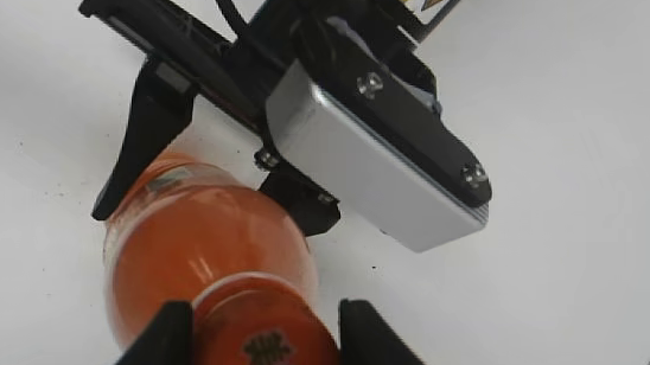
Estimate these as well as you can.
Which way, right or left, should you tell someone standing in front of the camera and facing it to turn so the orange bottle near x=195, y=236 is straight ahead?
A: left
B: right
B
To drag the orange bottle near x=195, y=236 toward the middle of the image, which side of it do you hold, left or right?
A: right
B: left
A
